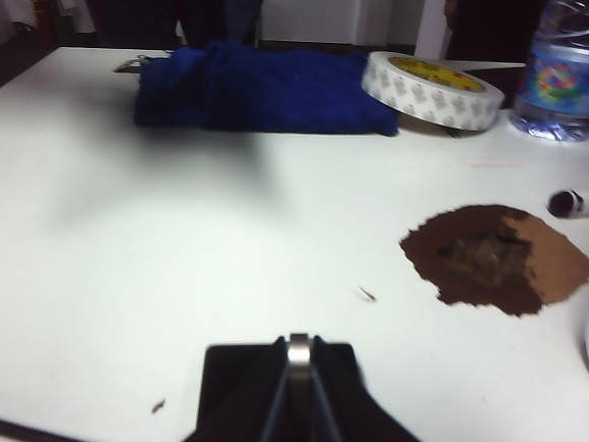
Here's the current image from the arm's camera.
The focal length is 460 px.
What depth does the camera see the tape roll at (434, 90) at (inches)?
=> Maybe 13.3 inches.
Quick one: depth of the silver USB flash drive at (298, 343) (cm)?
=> Approximately 9.3 centimeters.
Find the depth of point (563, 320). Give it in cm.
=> 20.6 centimeters, roughly.
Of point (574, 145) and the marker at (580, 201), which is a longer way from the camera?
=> Farther: point (574, 145)
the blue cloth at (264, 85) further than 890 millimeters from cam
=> No.
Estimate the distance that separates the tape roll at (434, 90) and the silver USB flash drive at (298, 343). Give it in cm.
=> I'd say 29.0 centimeters.
